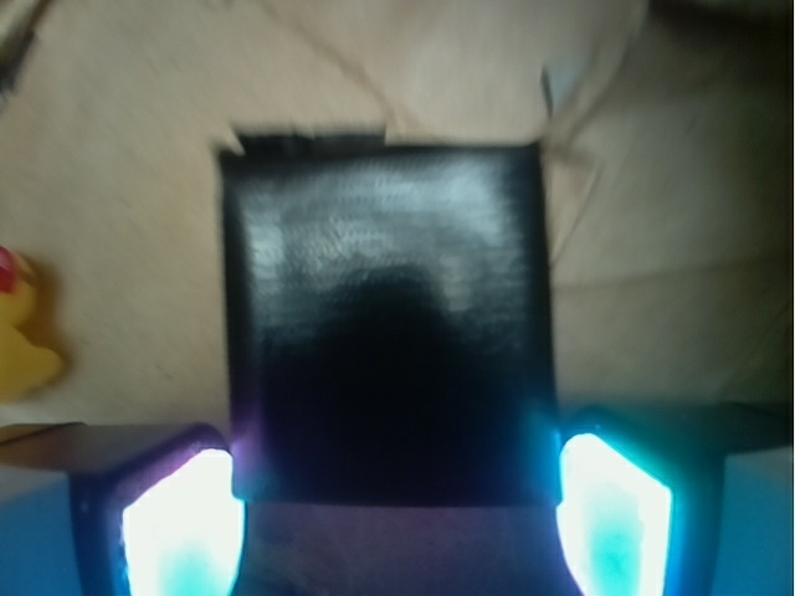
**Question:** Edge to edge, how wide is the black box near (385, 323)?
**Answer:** roughly 6.1 cm

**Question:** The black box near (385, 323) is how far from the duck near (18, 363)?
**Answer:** roughly 7.3 cm

